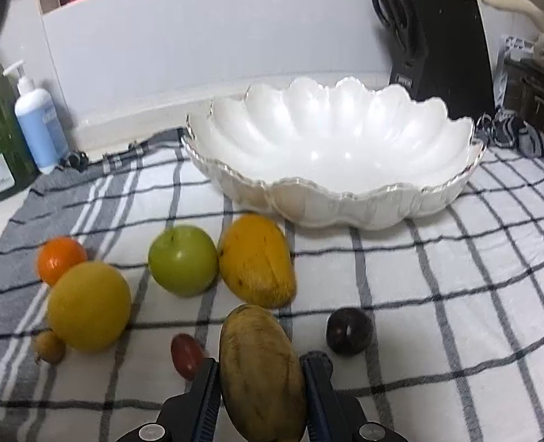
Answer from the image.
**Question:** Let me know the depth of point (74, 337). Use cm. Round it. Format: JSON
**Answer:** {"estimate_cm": 18}

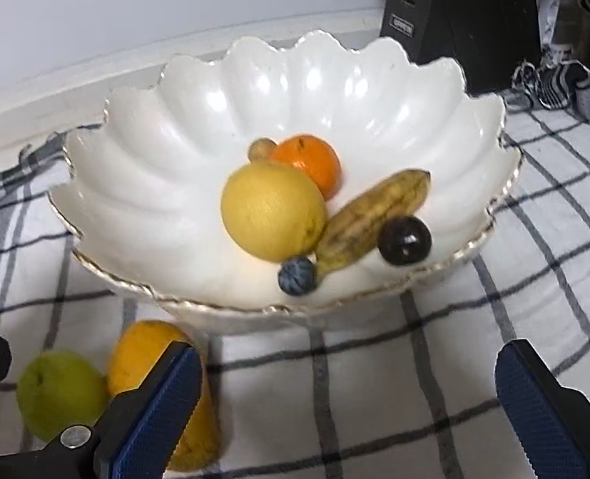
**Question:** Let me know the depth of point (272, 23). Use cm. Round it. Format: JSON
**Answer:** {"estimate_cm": 42}

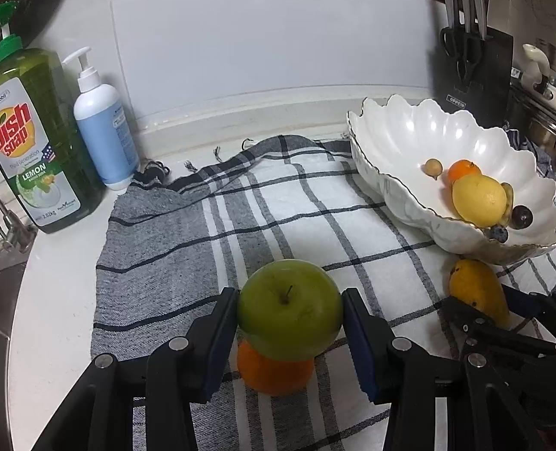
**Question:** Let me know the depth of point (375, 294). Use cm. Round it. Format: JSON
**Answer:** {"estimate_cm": 19}

